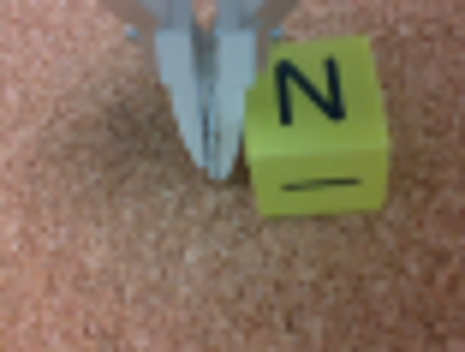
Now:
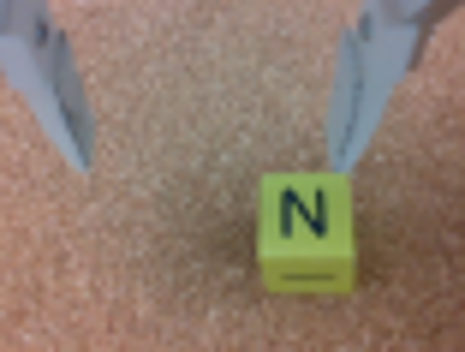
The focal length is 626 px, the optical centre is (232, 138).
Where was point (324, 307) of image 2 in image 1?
[349, 230]
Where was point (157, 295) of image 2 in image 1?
[115, 236]
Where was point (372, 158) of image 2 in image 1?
[395, 31]
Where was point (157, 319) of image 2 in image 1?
[116, 269]
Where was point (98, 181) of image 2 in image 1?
[29, 101]
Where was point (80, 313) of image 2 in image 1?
[9, 271]
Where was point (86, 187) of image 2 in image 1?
[14, 109]
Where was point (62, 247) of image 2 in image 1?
out of view
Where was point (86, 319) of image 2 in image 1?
[17, 278]
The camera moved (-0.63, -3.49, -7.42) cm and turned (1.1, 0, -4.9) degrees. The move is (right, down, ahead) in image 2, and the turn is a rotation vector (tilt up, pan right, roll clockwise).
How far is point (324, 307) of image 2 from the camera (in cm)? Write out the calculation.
Same point in image 1: (349, 230)
Lens distortion: small
Without the rotation = (349, 230) rotated by (-1.1, 0, 4.9) degrees = (341, 252)
Shift in y = 252 - 307 = -55 px
Pixels from centre = 252 - 138 = 114 px
Depth = (focal length × move down - pixels from centre × move ahead) / shift = (626 × (-3.49) - 114 × (-7.42)) / (-55) = (-2184.74 - (-845.88)) / (-55) = -1338.86 / (-55) = 24.3 cm
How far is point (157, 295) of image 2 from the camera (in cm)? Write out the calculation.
Same point in image 1: (115, 236)
Lens distortion: small
Without the rotation = (115, 236) rotated by (-1.1, 0, 4.9) degrees = (106, 238)
Shift in y = 238 - 295 = -57 px
Pixels from centre = 238 - 138 = 100 px
Depth = (focal length × move down - pixels from centre × move ahead) / shift = (626 × (-3.49) - 100 × (-7.42)) / (-57) = (-2184.74 - (-742)) / (-57) = -1442.74 / (-57) = 25.3 cm
